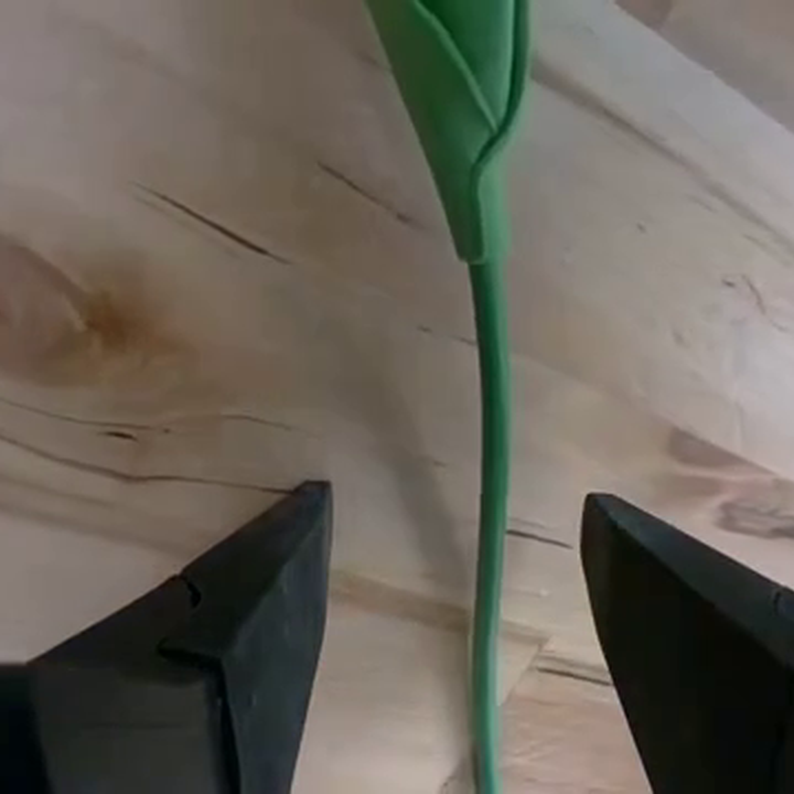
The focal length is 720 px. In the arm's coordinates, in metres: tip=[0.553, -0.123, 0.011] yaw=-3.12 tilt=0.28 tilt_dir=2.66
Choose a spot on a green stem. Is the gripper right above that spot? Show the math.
Green stem: pixel (495, 444)
Going straight down, the gripper lands at: (467, 527)
Offset right in the image ≈ 0.001 m
Offset up in the image ≈ 0.017 m
Image right, in the arm's axes = (cos(yaw), sin(yaw)) = (cos(-3.12), sin(-3.12)) = (-1.000, -0.022)
Image up, in the arm's axes = (-sin(yaw), cos(yaw)) = (0.022, -1.000)
Move = offset right × image right + offset up × image up = 0.001 × (-1.000, -0.022) + 0.017 × (0.022, -1.000) = (-0.001, -0.017) m
Target = tip + move = (0.553, -0.123) + (-0.001, -0.017) = (0.552, -0.140) m
Length of the move = √((-0.001)² + (-0.017)²) = 0.017 m
Lined up (within 0.02 m)? 0.017 < 0.02, so yes
